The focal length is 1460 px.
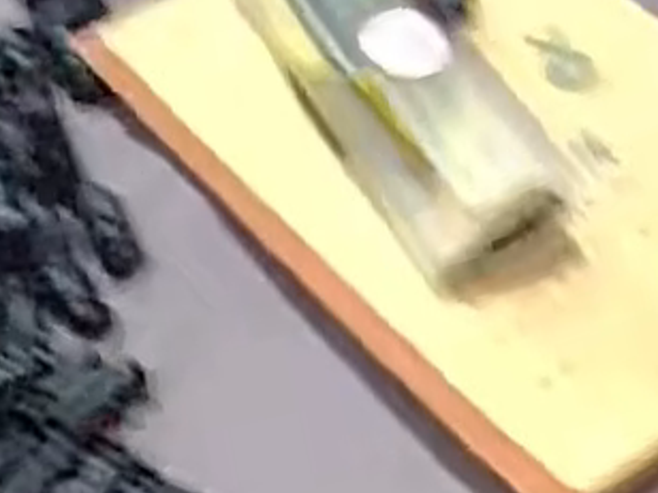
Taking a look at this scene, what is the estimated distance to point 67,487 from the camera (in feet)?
1.173

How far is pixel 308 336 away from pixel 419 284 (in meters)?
0.033

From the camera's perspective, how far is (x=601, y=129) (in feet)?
1.381

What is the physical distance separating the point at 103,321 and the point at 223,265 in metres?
0.037

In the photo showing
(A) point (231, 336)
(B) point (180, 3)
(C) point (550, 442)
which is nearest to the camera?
(C) point (550, 442)

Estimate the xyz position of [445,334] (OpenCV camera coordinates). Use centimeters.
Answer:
(3.0, 2.3, 37.9)

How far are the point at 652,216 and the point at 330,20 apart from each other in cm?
10.4

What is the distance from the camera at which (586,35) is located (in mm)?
442

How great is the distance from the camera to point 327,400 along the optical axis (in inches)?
15.07

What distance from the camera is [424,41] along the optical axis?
397 millimetres

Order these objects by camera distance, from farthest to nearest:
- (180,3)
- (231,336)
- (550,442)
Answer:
(180,3)
(231,336)
(550,442)

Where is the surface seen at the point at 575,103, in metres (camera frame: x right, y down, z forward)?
(0.073, -0.042, 0.429)

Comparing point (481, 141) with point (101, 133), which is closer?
point (481, 141)

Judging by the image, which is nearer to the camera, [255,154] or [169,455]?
[169,455]

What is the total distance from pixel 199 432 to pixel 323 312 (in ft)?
0.149

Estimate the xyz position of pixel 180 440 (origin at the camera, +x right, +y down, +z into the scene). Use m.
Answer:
(-0.038, 0.050, 0.376)

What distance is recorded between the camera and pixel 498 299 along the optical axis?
0.387 metres

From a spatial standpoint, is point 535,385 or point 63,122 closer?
point 535,385

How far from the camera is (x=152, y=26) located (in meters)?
0.453

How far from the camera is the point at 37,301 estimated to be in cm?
39.2

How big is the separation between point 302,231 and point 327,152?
29mm

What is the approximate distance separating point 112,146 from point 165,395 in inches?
3.26

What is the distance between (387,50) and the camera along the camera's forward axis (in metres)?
0.395
